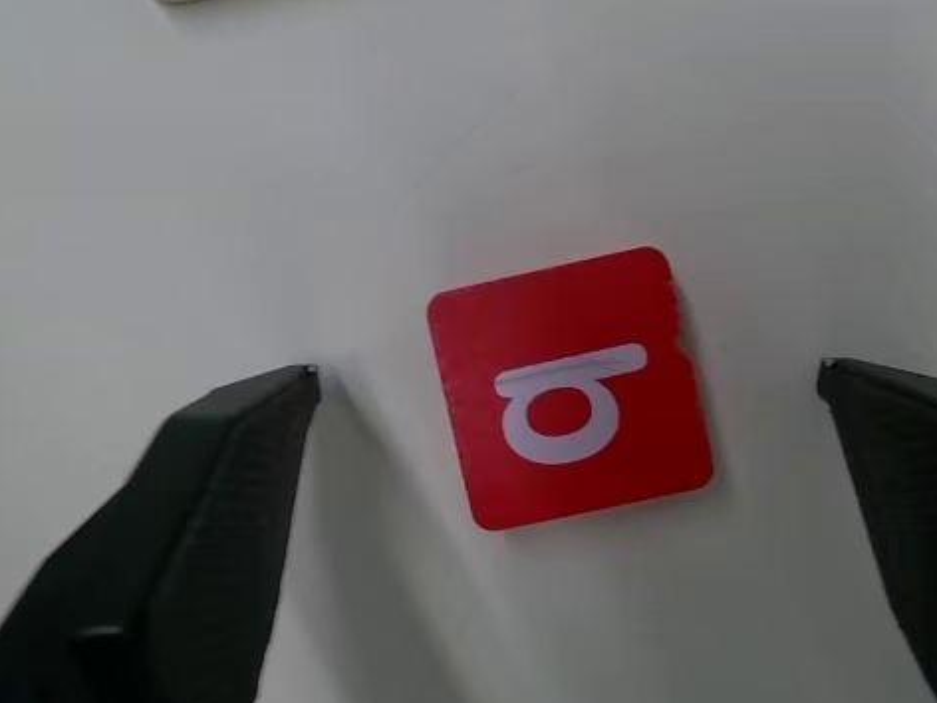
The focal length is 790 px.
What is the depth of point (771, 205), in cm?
11.4
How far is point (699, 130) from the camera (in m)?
0.115
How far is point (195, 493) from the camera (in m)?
0.067
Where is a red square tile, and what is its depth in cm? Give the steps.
Location: (568, 374)
Edges: (451, 416), (690, 363)
Size in pixels = √((690 - 451)² + (416 - 363)²) = 245 px
Physical size ≈ 3.2 cm
Distance = focal length × physical size / size in pixels = 790 × 3.2 / 245 = 10.3 cm
